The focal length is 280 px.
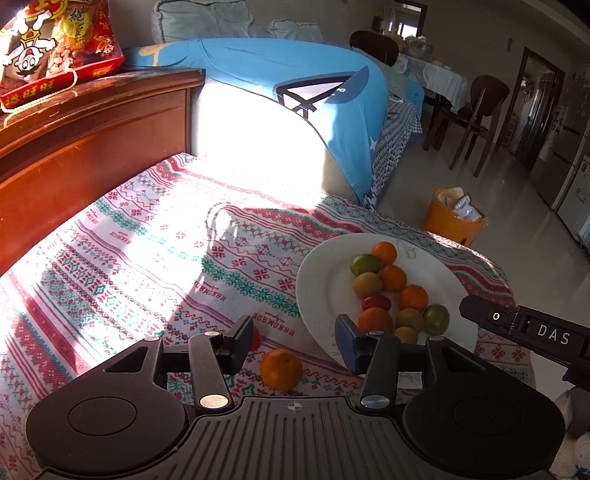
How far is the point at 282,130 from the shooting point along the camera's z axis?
0.381 meters

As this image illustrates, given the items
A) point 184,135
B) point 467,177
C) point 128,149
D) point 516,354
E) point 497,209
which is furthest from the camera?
point 467,177

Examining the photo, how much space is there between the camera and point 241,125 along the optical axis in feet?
1.324

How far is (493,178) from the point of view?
2028 mm

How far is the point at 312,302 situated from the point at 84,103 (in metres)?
0.346

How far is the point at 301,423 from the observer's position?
0.054 meters

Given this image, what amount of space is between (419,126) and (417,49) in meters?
0.848

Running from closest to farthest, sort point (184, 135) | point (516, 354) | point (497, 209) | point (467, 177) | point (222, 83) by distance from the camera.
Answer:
point (516, 354)
point (222, 83)
point (184, 135)
point (497, 209)
point (467, 177)

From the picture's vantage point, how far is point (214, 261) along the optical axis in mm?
283

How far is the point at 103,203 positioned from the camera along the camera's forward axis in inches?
12.09

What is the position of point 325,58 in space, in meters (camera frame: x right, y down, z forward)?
(0.040, -0.267, 0.303)

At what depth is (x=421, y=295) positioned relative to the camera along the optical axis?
0.829ft

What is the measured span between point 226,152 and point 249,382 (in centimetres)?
37.7

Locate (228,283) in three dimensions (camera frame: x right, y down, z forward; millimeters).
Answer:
(-66, 27, 262)

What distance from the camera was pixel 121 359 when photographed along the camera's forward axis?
72mm

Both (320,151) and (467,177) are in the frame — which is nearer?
(320,151)

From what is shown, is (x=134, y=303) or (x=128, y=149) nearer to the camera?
(x=134, y=303)

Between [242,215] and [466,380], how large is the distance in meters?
0.326

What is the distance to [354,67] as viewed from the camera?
29.6 centimetres

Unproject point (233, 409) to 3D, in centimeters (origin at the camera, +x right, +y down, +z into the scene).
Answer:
(-1.5, 3.7, 5.8)

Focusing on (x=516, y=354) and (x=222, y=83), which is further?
(x=222, y=83)

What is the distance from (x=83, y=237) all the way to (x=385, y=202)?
1.125 m

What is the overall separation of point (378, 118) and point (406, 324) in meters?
0.274
